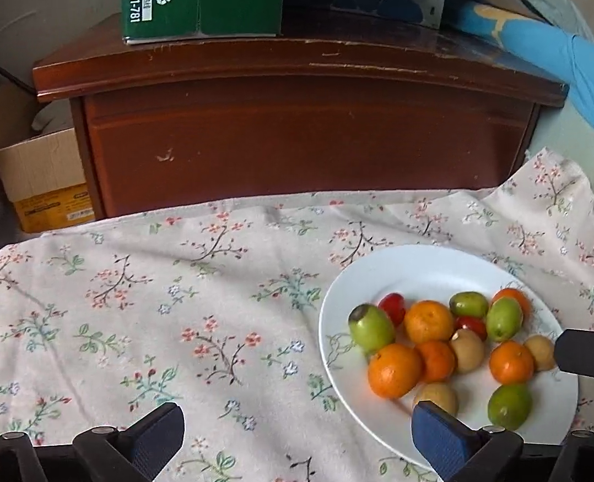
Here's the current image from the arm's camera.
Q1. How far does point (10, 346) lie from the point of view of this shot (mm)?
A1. 244 millimetres

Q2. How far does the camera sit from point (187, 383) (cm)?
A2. 24.0 centimetres

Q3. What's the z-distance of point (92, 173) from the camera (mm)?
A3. 321 millimetres

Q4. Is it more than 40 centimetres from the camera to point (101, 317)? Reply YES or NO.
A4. NO

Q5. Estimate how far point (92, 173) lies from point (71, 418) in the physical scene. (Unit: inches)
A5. 8.0 inches

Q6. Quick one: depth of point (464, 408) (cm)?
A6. 23.4 centimetres

